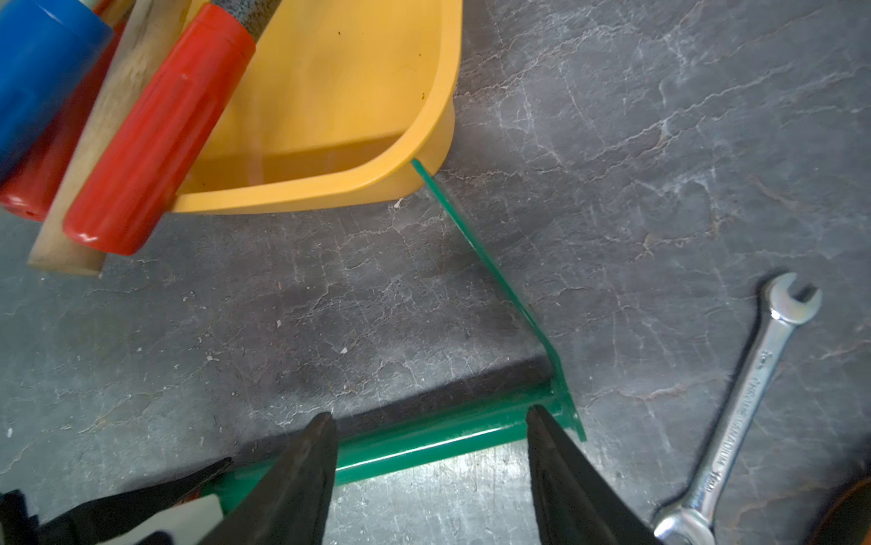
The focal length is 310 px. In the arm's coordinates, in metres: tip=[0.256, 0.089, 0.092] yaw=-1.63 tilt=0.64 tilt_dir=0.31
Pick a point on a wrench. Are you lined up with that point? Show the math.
Wrench: pixel (685, 519)
Where the gripper would land, going straight down: (467, 377)
Offset right in the picture ≈ 0.102 m
Offset up in the picture ≈ -0.053 m
Picture right, in the arm's axes = (cos(yaw), sin(yaw)) = (cos(-1.63), sin(-1.63)) = (-0.059, -0.998)
Picture up, in the arm's axes = (-sin(yaw), cos(yaw)) = (0.998, -0.059)
Move = offset right × picture right + offset up × picture up = 0.102 × (-0.059, -0.998) + (-0.053) × (0.998, -0.059) = (-0.059, -0.099) m
Target = tip + move = (0.256, 0.089) + (-0.059, -0.099) = (0.197, -0.010) m
Length of the move = √((-0.059)² + (-0.099)²) = 0.115 m
Lined up (within 0.02 m)? 0.115 ≥ 0.02, so no
